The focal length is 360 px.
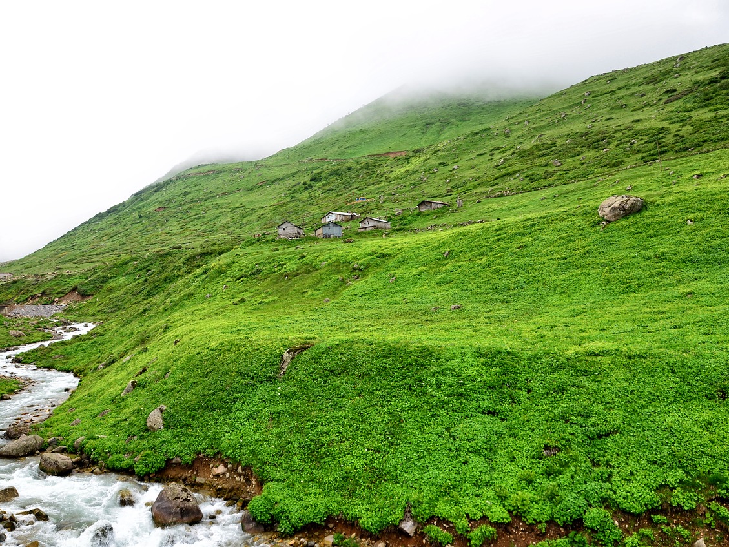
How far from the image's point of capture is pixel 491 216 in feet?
234

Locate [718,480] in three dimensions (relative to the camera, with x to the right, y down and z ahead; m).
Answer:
(15.13, 8.89, 16.30)

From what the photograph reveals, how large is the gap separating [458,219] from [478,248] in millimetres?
30091

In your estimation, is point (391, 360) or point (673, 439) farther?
point (391, 360)

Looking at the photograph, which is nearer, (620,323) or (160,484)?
(160,484)

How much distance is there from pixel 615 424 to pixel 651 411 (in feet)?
6.81

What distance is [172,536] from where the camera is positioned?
17982 millimetres

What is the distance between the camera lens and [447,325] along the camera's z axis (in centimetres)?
3373

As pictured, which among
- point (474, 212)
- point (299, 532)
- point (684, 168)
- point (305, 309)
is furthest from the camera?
point (474, 212)

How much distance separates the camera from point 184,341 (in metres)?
37.8

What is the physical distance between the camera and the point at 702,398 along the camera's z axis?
19.8m

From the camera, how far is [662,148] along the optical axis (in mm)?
80231

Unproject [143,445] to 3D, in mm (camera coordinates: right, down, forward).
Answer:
(-15581, 12095, 24515)

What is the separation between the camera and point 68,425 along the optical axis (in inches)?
1125

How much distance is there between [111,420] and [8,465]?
20.5 ft

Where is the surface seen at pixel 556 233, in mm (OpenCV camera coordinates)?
(24555, -5130, 47835)

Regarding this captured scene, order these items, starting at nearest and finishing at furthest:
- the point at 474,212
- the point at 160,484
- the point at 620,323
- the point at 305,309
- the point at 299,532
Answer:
1. the point at 299,532
2. the point at 160,484
3. the point at 620,323
4. the point at 305,309
5. the point at 474,212

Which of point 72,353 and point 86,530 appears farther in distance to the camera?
point 72,353

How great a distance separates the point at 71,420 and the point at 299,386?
68.4ft

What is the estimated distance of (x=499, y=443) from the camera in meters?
20.0

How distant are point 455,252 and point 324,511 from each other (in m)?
39.6

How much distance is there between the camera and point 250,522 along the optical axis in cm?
1846

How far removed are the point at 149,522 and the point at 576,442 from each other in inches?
909
